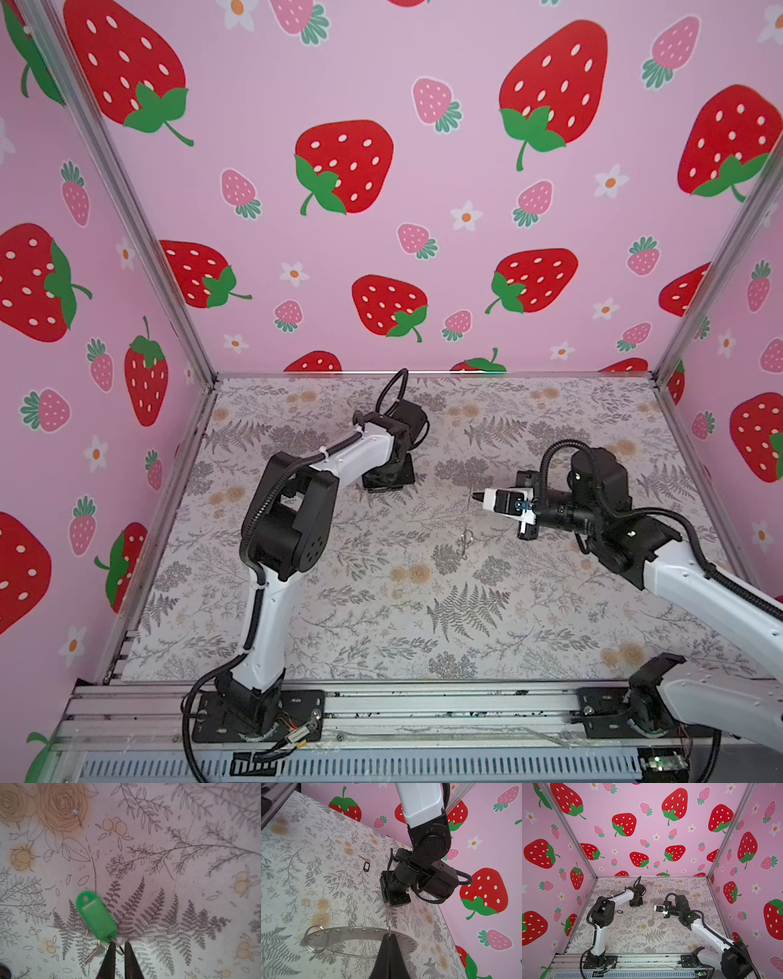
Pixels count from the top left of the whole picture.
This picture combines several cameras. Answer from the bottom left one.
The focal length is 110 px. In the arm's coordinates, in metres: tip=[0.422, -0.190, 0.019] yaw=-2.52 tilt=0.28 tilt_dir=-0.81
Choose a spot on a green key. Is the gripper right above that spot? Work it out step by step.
Green key: at (96, 916)
Where the gripper would land: (119, 941)
Offset right in the picture: about -0.021 m
Offset up in the picture: about 0.026 m
Picture right, in the arm's axes = (cos(yaw), sin(yaw)) = (cos(-2.52), sin(-2.52)) = (-0.813, -0.582)
Picture up, in the arm's axes = (-sin(yaw), cos(yaw)) = (0.582, -0.813)
Move = offset right * picture right + offset up * picture up = -0.021 * (-0.813, -0.582) + 0.026 * (0.582, -0.813) = (0.032, -0.009) m
Goal = tip + move = (0.422, -0.190) + (0.032, -0.009) = (0.454, -0.199) m
Length of the move = sqrt(0.032^2 + (-0.009)^2) = 0.033 m
Lined up (within 0.02 m)? 0.033 >= 0.02, so no
